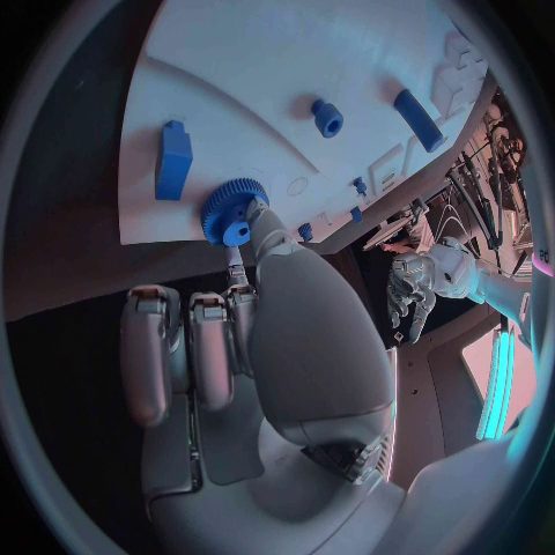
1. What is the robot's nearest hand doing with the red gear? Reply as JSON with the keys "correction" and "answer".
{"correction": "The gear is blue, not red.", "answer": "The hand is gripping it between its fingers."}
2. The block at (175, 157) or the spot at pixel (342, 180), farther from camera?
spot at pixel (342, 180)
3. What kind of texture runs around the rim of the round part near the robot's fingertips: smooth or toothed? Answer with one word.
Toothed
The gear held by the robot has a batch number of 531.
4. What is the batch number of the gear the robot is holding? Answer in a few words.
Batch number 531
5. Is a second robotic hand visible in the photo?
Yes, on the right side.
